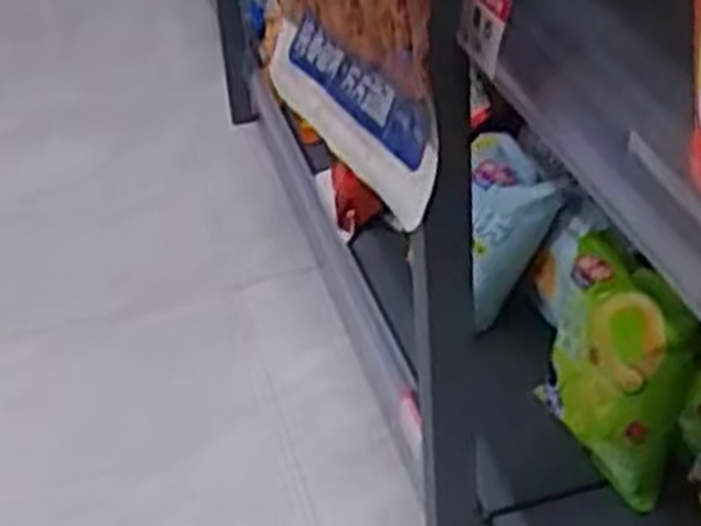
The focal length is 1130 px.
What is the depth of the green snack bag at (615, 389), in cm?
80.7
